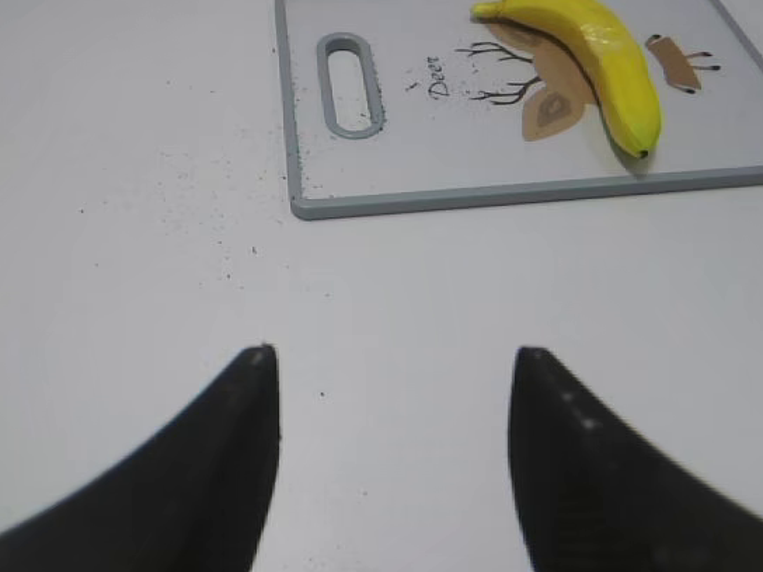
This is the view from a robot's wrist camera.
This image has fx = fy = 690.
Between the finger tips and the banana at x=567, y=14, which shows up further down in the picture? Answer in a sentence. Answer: The finger tips are further down in the picture.
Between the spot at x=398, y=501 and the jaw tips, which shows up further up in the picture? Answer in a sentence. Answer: The jaw tips are further up in the picture.
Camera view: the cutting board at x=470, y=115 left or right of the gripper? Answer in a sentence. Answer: To reach the cutting board at x=470, y=115, the hand has to go right.
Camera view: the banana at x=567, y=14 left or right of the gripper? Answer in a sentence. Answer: To reach the banana at x=567, y=14, the hand has to go right.
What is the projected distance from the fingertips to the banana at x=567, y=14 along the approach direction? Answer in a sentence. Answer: The along-axis distance from the fingertips to the banana at x=567, y=14 works out to 40.5 centimeters.
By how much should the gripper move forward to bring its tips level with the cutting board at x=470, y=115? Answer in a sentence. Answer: Along the gripper's pointing direction, the cutting board at x=470, y=115 lies ahead of the fingertips by 36.5 centimeters.
